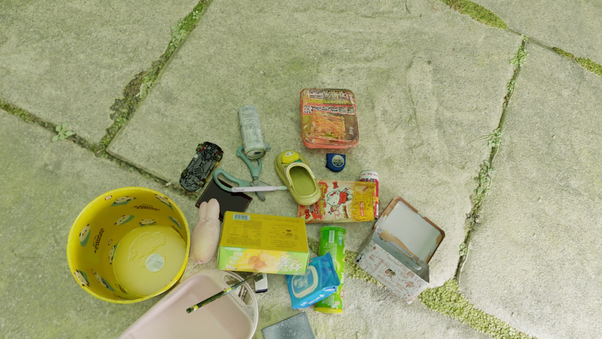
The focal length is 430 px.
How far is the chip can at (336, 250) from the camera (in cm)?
110.4
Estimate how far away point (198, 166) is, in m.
1.135
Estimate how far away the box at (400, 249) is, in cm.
114.0
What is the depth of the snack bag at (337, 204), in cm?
114.9
